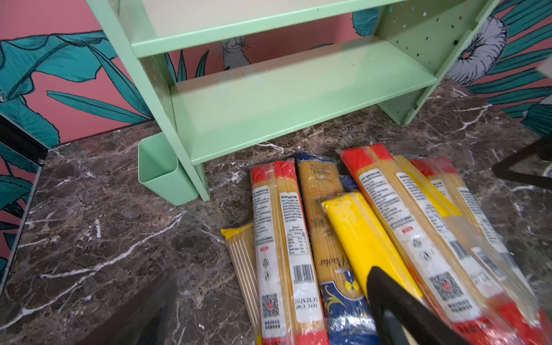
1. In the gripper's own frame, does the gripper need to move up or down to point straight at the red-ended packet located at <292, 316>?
Down
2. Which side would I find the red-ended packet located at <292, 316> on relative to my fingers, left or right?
right
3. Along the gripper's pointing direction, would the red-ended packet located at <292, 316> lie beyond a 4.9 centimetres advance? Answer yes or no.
Yes
